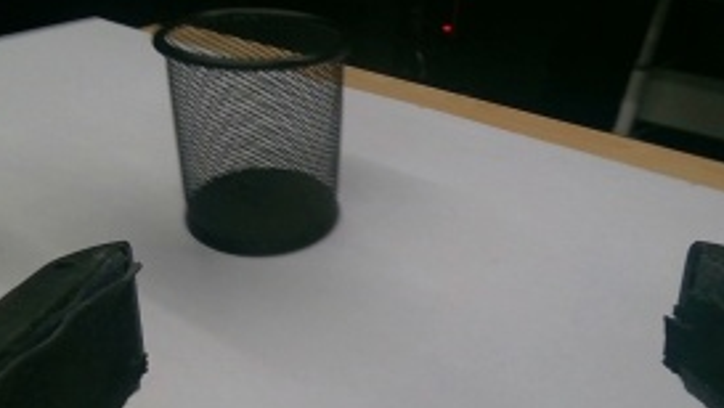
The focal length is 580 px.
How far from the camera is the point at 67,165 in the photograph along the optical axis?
346 millimetres

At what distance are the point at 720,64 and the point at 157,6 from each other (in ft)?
4.803

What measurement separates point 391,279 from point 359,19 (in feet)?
4.850

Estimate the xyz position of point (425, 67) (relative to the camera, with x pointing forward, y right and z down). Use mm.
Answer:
(2017, 220, -471)

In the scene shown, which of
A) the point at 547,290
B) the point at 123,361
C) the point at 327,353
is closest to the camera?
the point at 123,361

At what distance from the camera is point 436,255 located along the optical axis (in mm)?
290

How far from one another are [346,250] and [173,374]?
0.351 ft

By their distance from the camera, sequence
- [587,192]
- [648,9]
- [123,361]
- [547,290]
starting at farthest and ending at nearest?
1. [648,9]
2. [587,192]
3. [547,290]
4. [123,361]

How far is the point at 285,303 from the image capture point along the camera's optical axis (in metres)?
0.253

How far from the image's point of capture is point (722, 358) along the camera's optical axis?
0.259ft

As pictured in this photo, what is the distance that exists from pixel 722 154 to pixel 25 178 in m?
1.757

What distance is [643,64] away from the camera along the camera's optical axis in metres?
1.542

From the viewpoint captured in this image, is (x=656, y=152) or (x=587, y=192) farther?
(x=656, y=152)

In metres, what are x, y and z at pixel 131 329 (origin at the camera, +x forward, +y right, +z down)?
(0.081, -0.033, 0.018)

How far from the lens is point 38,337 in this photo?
0.209 feet

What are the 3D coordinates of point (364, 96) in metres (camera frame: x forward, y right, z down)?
(0.476, 0.002, -0.088)

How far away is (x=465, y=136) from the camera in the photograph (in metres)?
0.419

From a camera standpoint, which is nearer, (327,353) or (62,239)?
(327,353)

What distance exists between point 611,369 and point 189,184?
20.6 cm

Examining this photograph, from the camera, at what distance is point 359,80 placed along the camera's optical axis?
562 millimetres

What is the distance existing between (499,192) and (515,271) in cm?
7.9

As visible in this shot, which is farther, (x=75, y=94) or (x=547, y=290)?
(x=75, y=94)

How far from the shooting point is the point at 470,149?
15.80 inches
